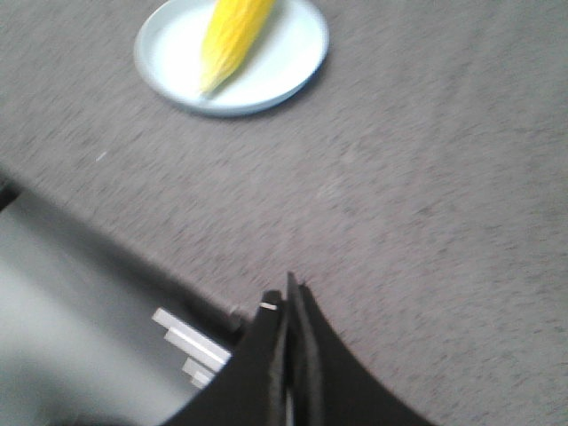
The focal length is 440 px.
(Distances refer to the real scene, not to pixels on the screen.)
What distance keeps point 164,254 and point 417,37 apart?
35.1 centimetres

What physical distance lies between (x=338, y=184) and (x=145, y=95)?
20.3cm

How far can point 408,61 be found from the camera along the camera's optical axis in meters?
0.45

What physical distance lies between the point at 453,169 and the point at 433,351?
15.9 centimetres

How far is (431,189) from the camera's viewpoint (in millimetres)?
365

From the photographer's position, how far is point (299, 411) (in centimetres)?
8.5

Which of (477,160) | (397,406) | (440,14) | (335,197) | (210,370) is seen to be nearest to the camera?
(397,406)

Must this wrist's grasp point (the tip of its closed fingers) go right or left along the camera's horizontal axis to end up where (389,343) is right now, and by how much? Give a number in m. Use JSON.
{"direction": "right", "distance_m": 0.069}

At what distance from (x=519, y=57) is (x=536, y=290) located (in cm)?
26.4

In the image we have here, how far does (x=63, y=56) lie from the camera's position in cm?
44.5

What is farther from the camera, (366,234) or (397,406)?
(366,234)

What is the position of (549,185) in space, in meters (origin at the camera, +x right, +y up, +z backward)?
(0.225, 0.014, -0.369)

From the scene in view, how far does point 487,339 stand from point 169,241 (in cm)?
23.4

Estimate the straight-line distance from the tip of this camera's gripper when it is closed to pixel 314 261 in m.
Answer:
0.21

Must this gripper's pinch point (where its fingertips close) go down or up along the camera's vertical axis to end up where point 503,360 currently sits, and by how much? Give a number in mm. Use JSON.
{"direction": "down", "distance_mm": 72}

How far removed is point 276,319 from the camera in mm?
94

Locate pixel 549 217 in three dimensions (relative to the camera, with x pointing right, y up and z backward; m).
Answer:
(0.214, -0.012, -0.351)

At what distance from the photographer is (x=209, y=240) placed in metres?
0.33

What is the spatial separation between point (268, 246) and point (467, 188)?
174mm

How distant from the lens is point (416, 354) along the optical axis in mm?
290

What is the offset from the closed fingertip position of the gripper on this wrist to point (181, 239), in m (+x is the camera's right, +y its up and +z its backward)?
(-0.079, 0.004, -0.217)

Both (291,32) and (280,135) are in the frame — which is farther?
(291,32)

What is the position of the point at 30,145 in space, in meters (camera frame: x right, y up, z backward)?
(-0.216, 0.049, -0.380)

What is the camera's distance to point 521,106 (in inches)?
16.51

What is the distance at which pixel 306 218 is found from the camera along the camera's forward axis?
13.63 inches

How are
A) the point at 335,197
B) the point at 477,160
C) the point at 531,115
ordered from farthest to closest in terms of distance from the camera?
the point at 531,115
the point at 477,160
the point at 335,197

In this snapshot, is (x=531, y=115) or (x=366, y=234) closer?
(x=366, y=234)
